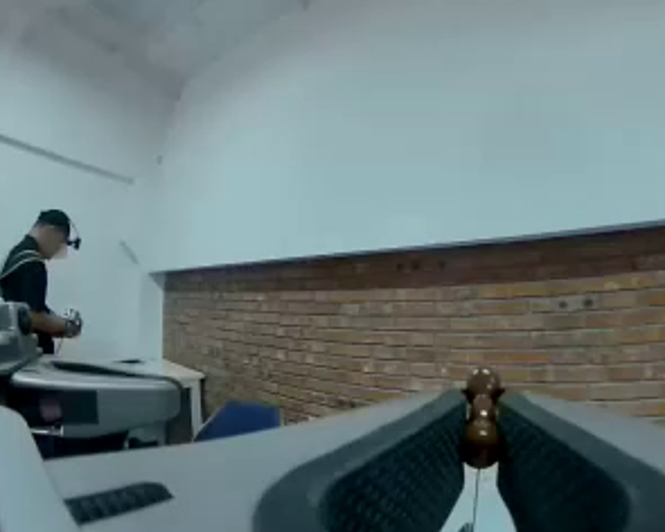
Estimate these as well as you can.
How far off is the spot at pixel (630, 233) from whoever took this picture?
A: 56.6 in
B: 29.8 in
B: 29.8 in
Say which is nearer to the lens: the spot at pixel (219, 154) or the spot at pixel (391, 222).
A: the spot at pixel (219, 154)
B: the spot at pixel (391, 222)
B: the spot at pixel (391, 222)
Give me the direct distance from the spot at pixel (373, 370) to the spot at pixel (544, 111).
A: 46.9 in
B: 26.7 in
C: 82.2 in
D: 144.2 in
A: 46.9 in
